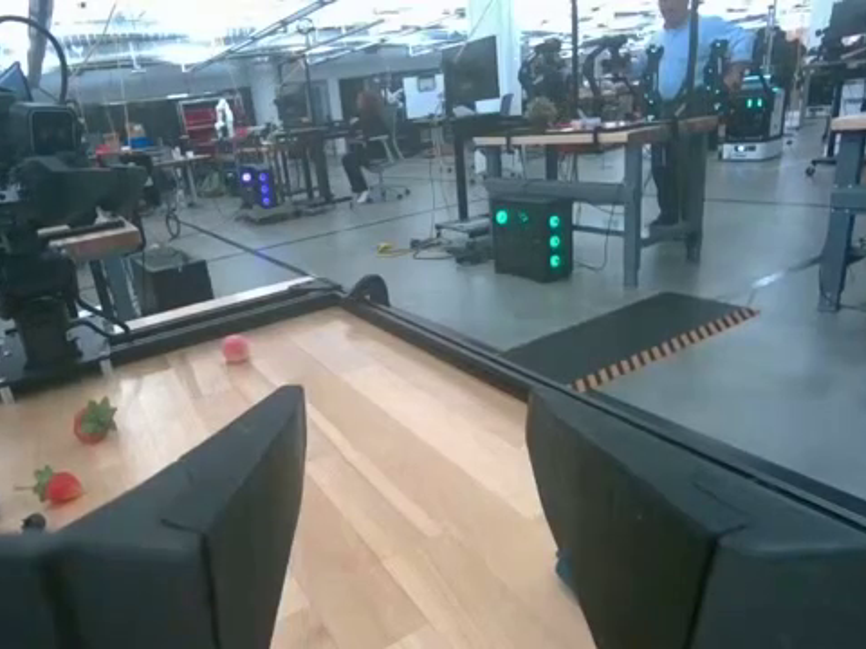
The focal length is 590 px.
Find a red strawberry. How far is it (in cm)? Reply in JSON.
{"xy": [58, 487], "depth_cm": 44.6}
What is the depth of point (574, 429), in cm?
8.6
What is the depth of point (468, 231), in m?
3.723
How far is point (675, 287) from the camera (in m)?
3.172
